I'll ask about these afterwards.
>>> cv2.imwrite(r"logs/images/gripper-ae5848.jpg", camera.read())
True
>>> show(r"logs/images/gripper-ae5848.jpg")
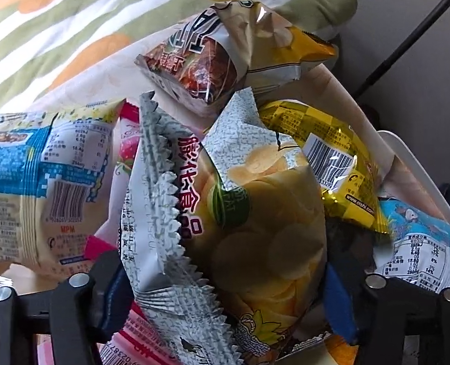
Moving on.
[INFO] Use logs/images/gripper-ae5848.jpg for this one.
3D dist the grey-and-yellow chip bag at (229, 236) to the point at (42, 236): 11 centimetres
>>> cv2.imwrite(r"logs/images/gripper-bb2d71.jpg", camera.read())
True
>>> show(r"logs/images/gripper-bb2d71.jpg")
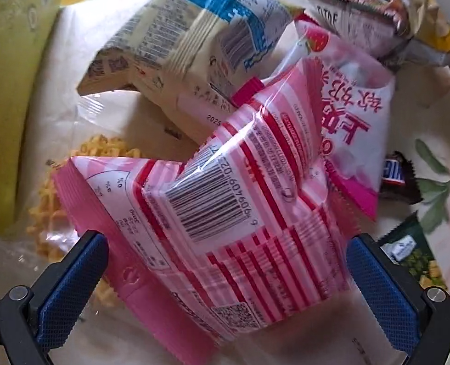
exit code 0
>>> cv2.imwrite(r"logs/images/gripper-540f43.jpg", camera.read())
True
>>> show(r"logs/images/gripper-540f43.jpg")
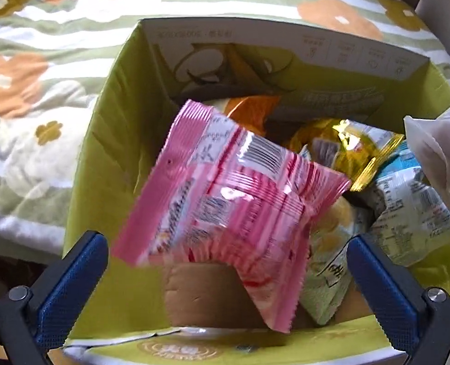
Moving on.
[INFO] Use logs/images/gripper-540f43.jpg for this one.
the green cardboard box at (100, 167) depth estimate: 16 centimetres
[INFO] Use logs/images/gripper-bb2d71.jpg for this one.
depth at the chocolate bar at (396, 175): 16 centimetres
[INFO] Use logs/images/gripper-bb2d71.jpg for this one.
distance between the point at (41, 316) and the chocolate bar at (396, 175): 19 centimetres
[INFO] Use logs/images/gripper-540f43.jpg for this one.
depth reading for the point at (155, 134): 27 centimetres
